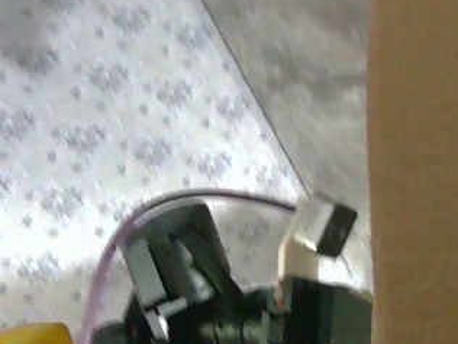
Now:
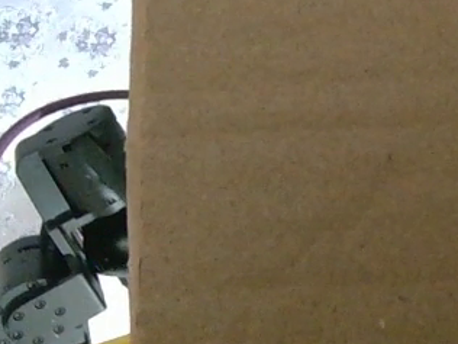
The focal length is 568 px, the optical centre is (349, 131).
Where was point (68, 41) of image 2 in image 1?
[129, 151]
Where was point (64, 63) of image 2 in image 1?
[122, 170]
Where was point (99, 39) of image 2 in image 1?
[155, 151]
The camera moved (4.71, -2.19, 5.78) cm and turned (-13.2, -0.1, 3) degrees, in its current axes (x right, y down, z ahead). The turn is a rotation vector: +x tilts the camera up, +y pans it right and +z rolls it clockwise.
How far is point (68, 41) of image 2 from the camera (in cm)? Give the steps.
In image 1: (129, 151)
Lens distortion: small
Without the rotation = (129, 151) rotated by (13.2, 0.1, -3) degrees = (124, 31)
Disparity in x = 124 - 68 = 56 px
Pixels from centre = 124 - 349 = -225 px
Depth = (focal length * move right - pixels from centre * move ahead) / disparity = (568 * 4.71 - (-225) * 5.78) / 56 = (2675.28 - (-1300.5)) / 56 = 3975.78 / 56 = 71.0 cm
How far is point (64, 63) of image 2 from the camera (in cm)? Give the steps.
In image 1: (122, 170)
Lens distortion: small
Without the rotation = (122, 170) rotated by (13.2, 0.1, -3) degrees = (120, 50)
Disparity in x = 120 - 64 = 56 px
Pixels from centre = 120 - 349 = -229 px
Depth = (focal length * move right - pixels from centre * move ahead) / disparity = (568 * 4.71 - (-229) * 5.78) / 56 = (2675.28 - (-1323.62)) / 56 = 3998.9 / 56 = 71.4 cm
